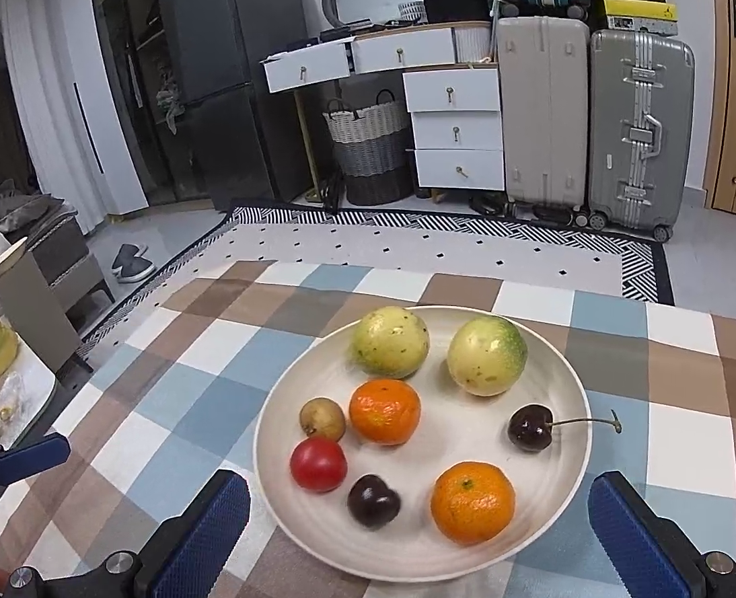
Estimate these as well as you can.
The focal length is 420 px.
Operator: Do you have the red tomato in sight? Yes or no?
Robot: Yes
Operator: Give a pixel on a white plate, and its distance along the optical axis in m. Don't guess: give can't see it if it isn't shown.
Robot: (422, 457), 0.28 m
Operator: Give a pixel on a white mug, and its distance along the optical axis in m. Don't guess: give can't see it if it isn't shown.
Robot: can't see it
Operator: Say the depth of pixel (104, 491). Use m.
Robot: 0.31 m
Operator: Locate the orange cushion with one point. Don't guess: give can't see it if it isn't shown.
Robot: can't see it
